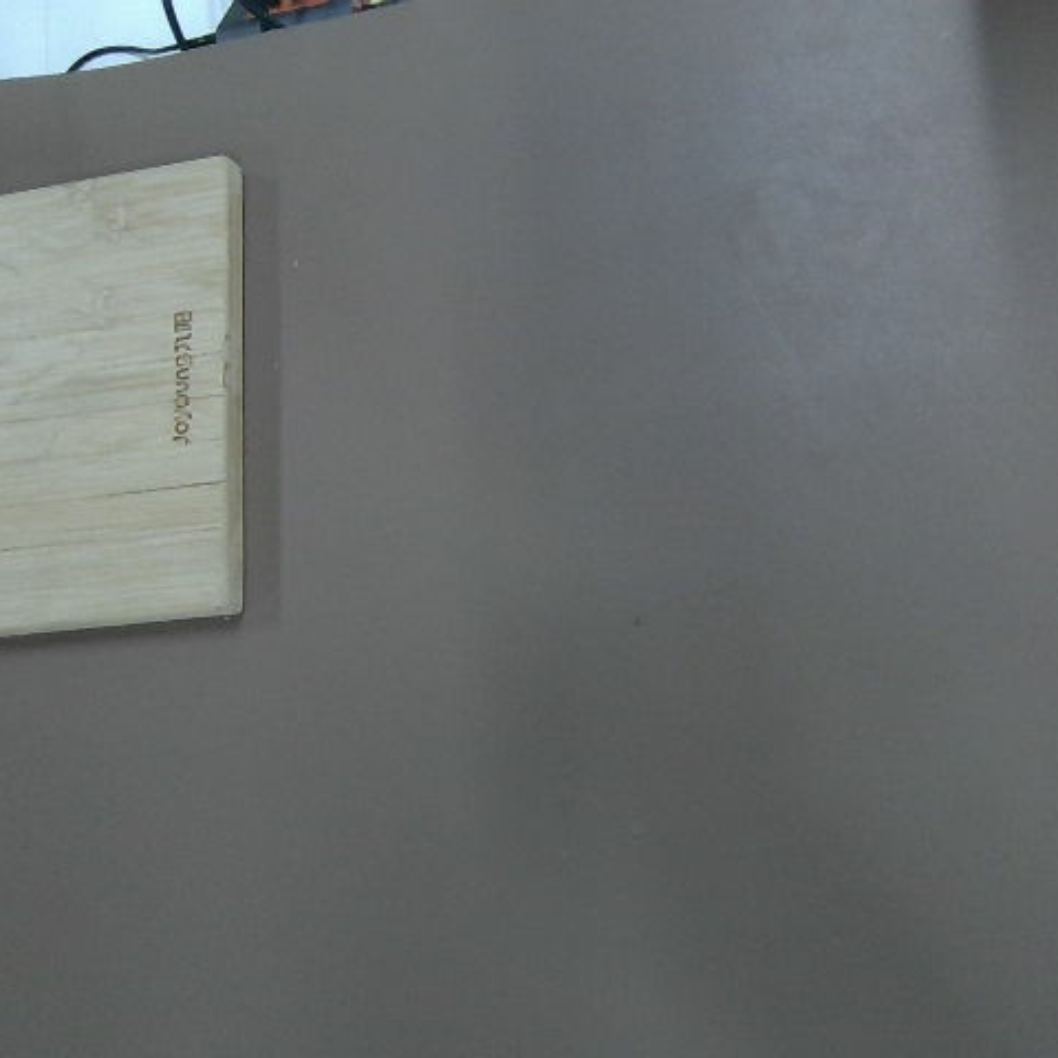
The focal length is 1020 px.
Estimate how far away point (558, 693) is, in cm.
47.4
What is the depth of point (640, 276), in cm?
50.0
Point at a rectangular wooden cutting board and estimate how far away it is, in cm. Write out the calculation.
Location: (102, 285)
Edge pixels: (102, 179), (102, 624)
Size in the image = 624 − 179 = 445 px
Actual size ≈ 23.8 cm
Distance = focal length × actual size / size in the image = 1020 × 23.8 / 445 = 54.6 cm
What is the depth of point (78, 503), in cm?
51.6
